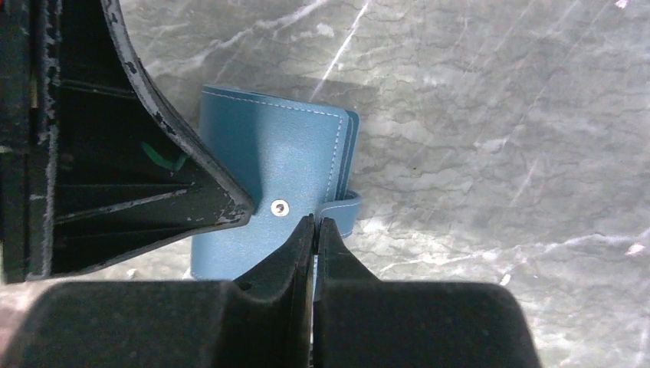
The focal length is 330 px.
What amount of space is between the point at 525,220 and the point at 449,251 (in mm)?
46

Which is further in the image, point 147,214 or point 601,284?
point 601,284

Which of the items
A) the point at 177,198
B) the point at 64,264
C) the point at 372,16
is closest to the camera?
the point at 64,264

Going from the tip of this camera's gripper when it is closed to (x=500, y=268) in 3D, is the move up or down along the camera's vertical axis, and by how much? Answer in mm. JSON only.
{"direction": "down", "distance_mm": 33}

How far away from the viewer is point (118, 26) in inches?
3.00

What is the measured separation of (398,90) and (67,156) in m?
0.14

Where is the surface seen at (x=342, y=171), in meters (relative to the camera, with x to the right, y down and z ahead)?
(0.005, -0.005, 0.159)

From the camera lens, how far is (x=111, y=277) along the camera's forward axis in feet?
0.68

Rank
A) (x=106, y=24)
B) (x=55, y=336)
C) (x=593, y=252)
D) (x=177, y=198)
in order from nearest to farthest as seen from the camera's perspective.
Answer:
(x=55, y=336)
(x=106, y=24)
(x=177, y=198)
(x=593, y=252)

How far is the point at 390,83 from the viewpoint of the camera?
0.17 meters

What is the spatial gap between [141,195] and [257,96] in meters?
0.07

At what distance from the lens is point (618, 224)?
0.616ft

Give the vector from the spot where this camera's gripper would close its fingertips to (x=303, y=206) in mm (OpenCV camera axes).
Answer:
(-8, -7, 15)

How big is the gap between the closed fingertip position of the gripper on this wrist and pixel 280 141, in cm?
4.2

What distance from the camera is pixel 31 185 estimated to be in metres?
0.08

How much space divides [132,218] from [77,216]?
0.02 meters

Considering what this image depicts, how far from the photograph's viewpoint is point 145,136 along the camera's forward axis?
0.11m

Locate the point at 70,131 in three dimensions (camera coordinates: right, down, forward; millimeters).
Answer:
(-73, -14, 92)

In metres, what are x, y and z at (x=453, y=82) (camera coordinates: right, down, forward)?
(0.062, -0.051, 0.169)

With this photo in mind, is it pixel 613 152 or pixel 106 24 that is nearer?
pixel 106 24

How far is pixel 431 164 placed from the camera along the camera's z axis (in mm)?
181

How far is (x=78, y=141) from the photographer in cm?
9.5

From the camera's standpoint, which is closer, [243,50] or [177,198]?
[177,198]

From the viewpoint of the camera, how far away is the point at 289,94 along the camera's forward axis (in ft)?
0.57

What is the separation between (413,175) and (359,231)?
4.4 cm

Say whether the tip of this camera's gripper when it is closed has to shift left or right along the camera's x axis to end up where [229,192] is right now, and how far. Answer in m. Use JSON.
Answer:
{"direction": "left", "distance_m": 0.038}
